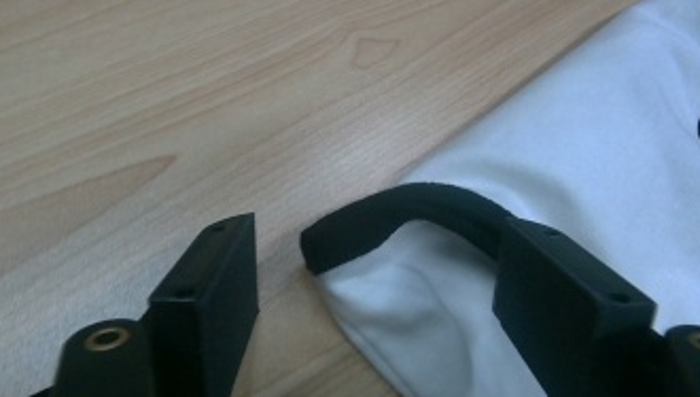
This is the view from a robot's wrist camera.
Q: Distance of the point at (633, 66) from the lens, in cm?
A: 14.3cm
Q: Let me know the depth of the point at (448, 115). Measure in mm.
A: 145mm
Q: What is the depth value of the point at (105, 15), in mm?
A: 137mm
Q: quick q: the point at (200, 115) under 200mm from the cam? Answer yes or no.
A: yes
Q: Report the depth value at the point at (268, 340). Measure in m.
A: 0.102m
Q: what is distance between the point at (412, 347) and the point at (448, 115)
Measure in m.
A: 0.081m
